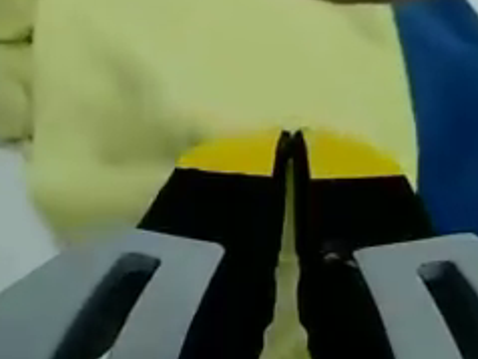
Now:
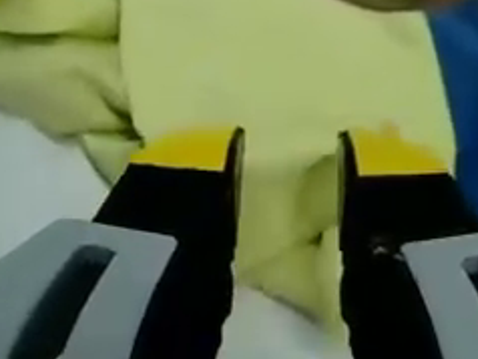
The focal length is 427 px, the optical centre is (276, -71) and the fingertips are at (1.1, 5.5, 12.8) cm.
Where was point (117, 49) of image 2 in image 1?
[61, 47]
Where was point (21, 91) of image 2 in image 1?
out of view
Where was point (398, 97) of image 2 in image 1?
[360, 96]
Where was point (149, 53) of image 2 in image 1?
[102, 49]
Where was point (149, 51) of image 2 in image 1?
[102, 47]
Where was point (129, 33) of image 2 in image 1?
[79, 29]
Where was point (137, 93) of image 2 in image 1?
[86, 94]
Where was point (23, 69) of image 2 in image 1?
out of view
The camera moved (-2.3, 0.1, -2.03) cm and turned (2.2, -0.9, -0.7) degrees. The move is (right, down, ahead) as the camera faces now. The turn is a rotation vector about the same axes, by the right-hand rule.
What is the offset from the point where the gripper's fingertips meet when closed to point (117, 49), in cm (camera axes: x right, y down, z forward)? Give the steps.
In image 1: (61, 47)
Lens distortion: too large to triangulate
Depth ≈ 21.8 cm
Right of the camera ≈ -8.8 cm
Down from the camera ≈ 6.7 cm
Offset = (right, down, depth) − fingertips = (-8.8, 6.7, 21.8) − (1.1, 5.5, 12.8) = (-9.9, 1.2, 9.0) cm
Between the fingers? no
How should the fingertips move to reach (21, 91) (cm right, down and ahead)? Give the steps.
In image 1: out of view, so can't triangulate
Depth ≈ 19.6 cm
Right of the camera ≈ -14.3 cm
Down from the camera ≈ 9.1 cm
Offset = (right, down, depth) − fingertips = (-14.3, 9.1, 19.6) − (1.1, 5.5, 12.8) = (-15.4, 3.6, 6.8) cm
Between the fingers? no
